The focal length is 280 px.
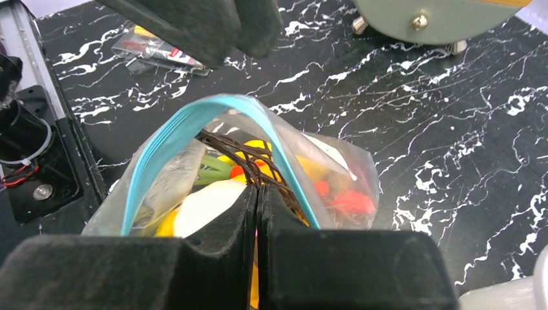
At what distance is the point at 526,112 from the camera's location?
1.264 ft

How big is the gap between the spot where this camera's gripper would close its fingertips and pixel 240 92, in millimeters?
272

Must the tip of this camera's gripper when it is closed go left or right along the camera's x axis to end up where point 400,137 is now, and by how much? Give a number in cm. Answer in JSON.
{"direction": "right", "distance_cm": 17.3}

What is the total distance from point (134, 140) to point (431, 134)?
15.15 inches

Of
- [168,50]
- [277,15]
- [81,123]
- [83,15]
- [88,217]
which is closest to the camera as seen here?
[277,15]

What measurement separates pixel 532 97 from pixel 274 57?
1.240ft

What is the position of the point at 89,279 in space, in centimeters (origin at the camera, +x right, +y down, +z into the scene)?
(-2.0, 1.3, 3.1)

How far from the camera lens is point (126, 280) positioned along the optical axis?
0.031 meters

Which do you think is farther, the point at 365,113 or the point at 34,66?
the point at 34,66

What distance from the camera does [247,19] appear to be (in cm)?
9.6

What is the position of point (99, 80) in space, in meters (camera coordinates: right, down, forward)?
(-0.253, -0.112, 0.403)

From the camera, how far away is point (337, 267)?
32 mm

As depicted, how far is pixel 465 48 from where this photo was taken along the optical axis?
1.385ft

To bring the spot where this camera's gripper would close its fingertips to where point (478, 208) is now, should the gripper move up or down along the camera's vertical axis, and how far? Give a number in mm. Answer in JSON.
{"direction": "down", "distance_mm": 41}

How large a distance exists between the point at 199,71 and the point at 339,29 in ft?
0.783

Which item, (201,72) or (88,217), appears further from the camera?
(201,72)

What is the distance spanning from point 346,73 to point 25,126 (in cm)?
40.5

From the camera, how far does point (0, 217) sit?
1.012 ft

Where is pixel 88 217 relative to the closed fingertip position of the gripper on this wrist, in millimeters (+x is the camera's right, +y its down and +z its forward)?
(-199, 50, 160)

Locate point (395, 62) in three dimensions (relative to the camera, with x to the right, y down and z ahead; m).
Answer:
(0.186, -0.145, 0.426)

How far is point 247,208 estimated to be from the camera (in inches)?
4.20

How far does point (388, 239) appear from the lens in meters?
0.034

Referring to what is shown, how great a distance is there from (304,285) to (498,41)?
593mm

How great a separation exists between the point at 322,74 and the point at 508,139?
0.855ft

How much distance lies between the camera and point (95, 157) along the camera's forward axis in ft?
1.128

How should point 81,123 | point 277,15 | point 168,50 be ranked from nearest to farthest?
point 277,15, point 81,123, point 168,50

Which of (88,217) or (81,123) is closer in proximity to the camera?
(88,217)
